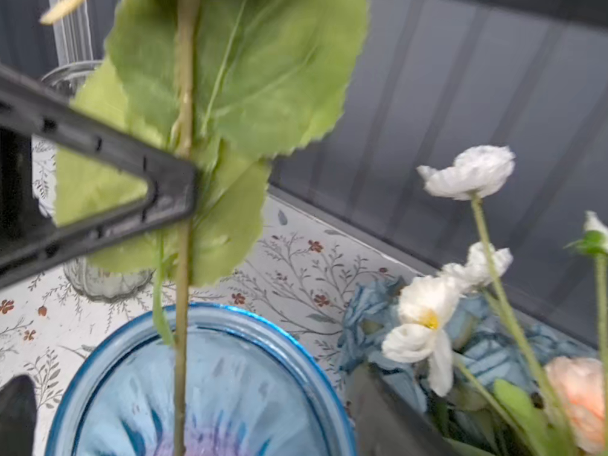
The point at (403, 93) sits 47.6 centimetres from the camera.
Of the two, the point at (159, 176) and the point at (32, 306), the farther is the point at (32, 306).
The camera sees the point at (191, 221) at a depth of 12.7 centimetres.
